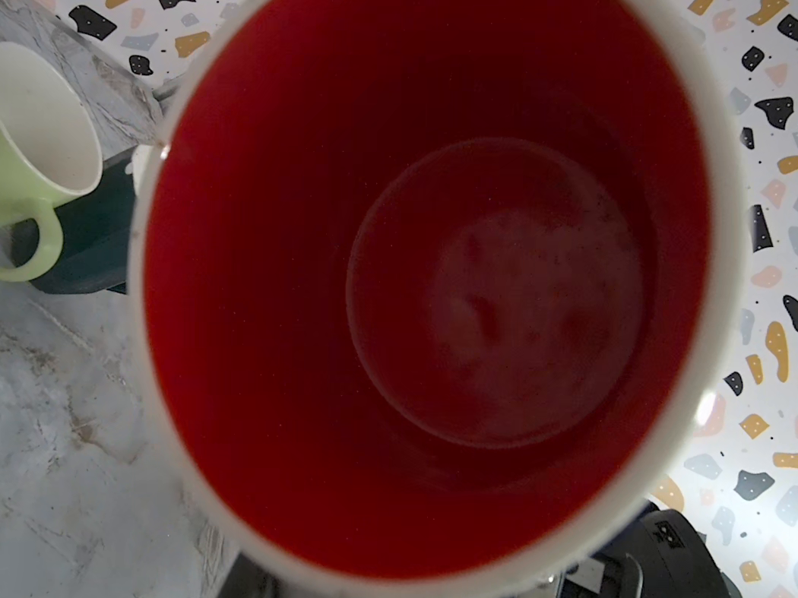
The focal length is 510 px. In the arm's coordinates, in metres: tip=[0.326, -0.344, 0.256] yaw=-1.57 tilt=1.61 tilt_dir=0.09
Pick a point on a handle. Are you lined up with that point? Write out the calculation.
Handle: pixel (51, 235)
Where the gripper would land, going straight down: left of the picture
Gap right in the picture ≈ -0.057 m (measured parallel to the ground, though from here the point appears right of the landing spot)
Gap up in the picture ≈ 0.190 m
Picture right, in the arm's axes = (cos(yaw), sin(yaw)) = (cos(-1.57), sin(-1.57)) = (0.001, -1.000)
Picture up, in the arm's axes = (-sin(yaw), cos(yaw)) = (1.000, 0.001)
Move = gap right · picture right + gap up · picture up = -0.057 · (0.001, -1.000) + 0.190 · (1.000, 0.001) = (0.190, 0.057) m
Target = tip + move = (0.326, -0.344) + (0.190, 0.057) = (0.516, -0.287) m
Distance to move = √(0.190² + 0.057²) = 0.198 m
Lined up (within 0.02 m)? 0.198 ≥ 0.02, so no
